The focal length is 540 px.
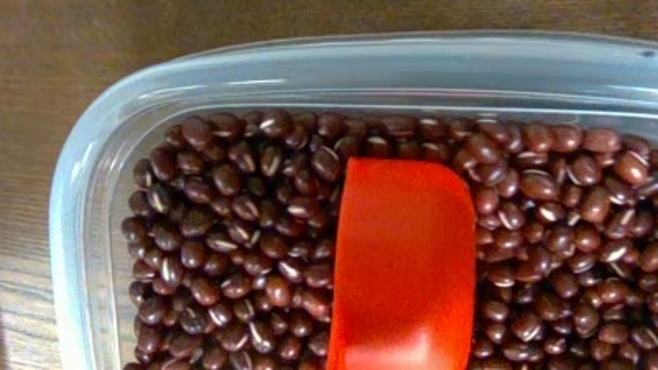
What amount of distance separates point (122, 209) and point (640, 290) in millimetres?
125

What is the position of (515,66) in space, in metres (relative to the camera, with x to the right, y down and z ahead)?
(0.030, -0.019, 0.088)

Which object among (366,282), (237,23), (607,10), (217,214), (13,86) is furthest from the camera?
(13,86)

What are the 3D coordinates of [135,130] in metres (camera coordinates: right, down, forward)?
(-0.042, -0.012, 0.117)

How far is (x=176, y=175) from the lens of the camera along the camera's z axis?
12.5 cm

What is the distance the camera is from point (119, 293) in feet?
0.43

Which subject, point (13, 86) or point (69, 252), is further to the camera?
point (13, 86)

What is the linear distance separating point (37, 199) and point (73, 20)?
0.242 ft

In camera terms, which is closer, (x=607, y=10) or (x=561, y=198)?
(x=561, y=198)

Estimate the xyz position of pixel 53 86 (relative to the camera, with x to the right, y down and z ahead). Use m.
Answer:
(-0.106, -0.038, 0.209)

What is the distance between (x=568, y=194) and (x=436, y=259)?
3.9cm

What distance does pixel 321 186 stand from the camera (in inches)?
4.83

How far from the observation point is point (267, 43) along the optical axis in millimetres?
177

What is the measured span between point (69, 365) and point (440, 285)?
9.0cm

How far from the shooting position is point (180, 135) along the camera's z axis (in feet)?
0.40

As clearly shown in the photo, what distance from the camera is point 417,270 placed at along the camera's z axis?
4.15 inches

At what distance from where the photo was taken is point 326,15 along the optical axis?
171 mm

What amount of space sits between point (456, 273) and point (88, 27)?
0.542ft

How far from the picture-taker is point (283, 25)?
0.576 ft

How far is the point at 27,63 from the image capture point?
212 millimetres

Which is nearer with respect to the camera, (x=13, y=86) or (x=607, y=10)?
(x=607, y=10)

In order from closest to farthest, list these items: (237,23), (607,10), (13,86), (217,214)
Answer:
(217,214) < (607,10) < (237,23) < (13,86)

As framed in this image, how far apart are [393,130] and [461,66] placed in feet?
0.11
